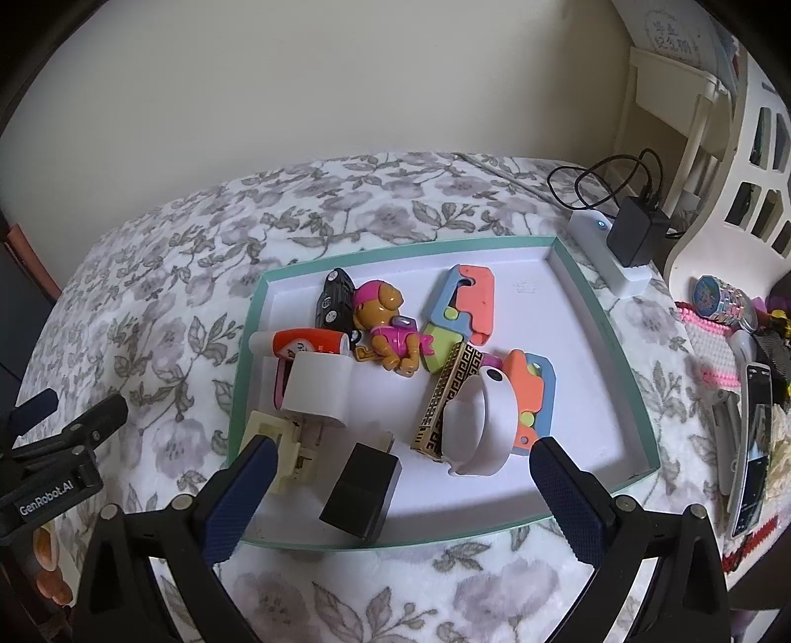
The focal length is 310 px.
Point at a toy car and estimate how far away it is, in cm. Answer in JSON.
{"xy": [333, 306], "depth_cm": 22.7}
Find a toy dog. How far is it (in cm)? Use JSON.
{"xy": [396, 342], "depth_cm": 21.4}
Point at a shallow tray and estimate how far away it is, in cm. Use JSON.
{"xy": [548, 311], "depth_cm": 24.8}
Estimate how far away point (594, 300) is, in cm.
22.0
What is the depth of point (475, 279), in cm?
24.5
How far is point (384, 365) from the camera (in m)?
0.205
